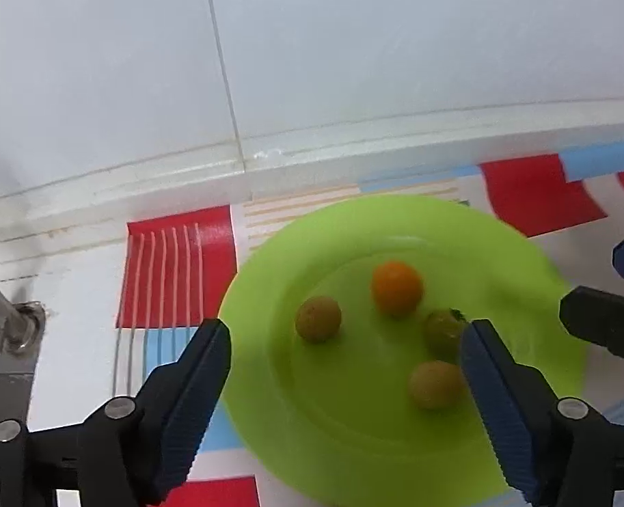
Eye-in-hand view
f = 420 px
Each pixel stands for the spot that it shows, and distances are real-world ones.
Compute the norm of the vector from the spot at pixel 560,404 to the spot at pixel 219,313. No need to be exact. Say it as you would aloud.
Twenty centimetres

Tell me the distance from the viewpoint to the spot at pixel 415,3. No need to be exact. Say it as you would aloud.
Twenty-four centimetres

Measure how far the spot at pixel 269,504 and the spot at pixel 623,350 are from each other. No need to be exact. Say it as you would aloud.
Eighteen centimetres

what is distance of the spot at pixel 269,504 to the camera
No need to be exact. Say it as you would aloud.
Nineteen centimetres

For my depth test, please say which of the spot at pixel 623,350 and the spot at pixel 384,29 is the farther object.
The spot at pixel 384,29

